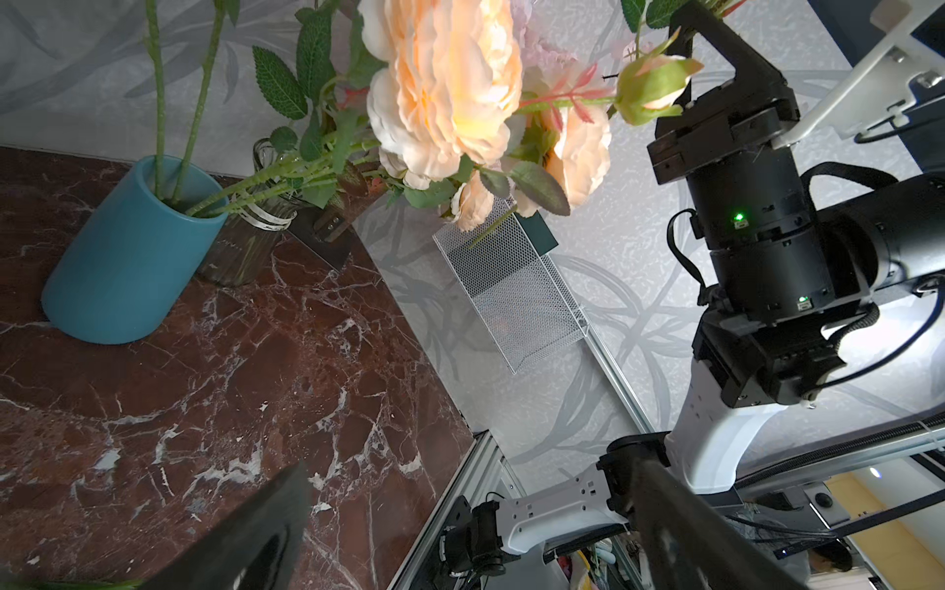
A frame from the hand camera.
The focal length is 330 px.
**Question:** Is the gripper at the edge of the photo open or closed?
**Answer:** The gripper is open, with a wide gap between its two dark fingers.

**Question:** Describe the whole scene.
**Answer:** A blue-teal vase holding flower stems stands on a dark red marbled surface, with a clear glass container behind it and large peach blooms leaning off to the side. Black and white robot arm parts fill the other side of the view, in front of a pale wall with a grey leafy pattern. The camera is tilted, and blurry dark gripper fingers show along the edge.

**Question:** State whether the teal vase at (129, 266) appears left or right of the gripper.
**Answer:** Left

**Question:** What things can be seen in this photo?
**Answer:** There are peach flowers with green stems and leaves, a blue-teal vase, a clear glass container, a dark red marbled surface, a metal mesh holder, and black and white robot arm parts.

